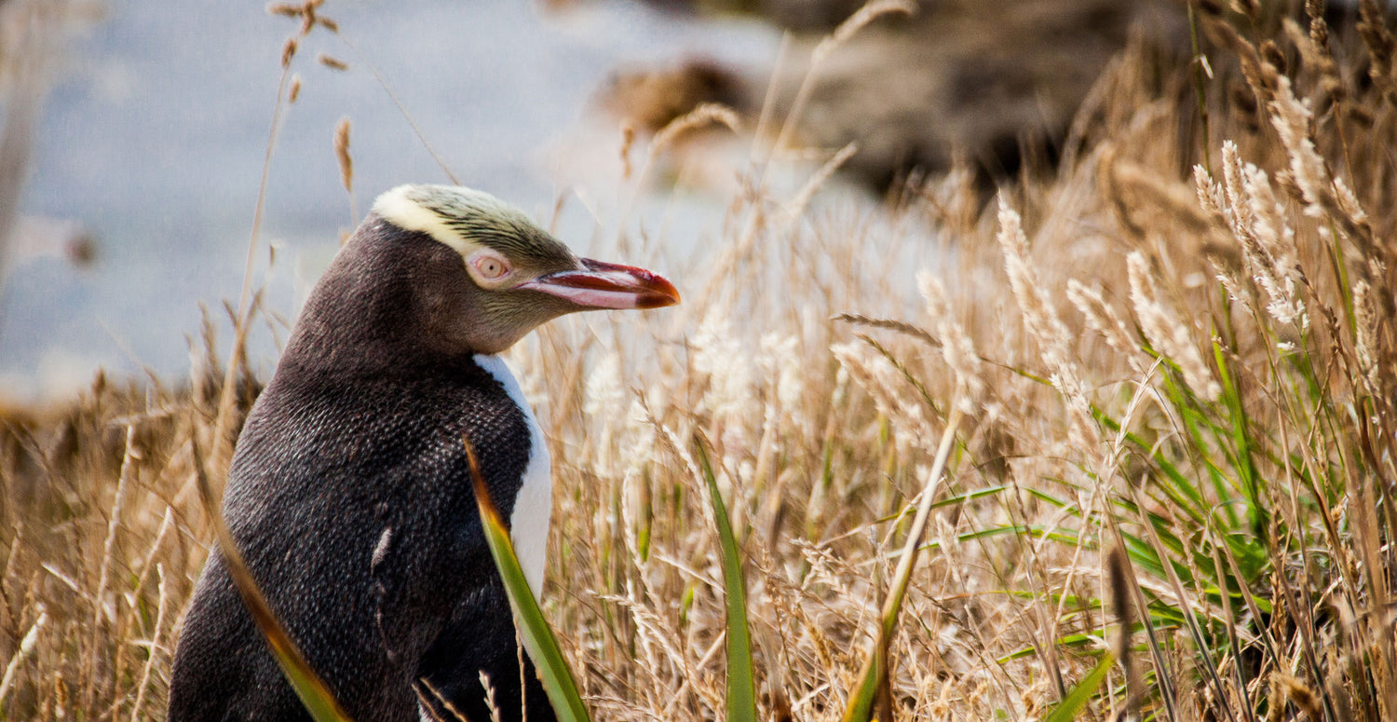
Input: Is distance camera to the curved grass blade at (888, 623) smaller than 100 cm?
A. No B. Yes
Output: B
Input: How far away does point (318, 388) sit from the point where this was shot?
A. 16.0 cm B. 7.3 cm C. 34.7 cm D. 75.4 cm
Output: D
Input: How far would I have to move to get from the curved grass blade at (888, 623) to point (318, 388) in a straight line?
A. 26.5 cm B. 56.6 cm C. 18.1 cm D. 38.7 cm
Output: D
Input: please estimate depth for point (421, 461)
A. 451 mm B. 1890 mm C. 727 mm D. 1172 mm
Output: C
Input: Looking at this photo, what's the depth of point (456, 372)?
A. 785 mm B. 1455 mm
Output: A
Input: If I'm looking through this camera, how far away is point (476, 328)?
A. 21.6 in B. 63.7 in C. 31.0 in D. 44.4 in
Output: C
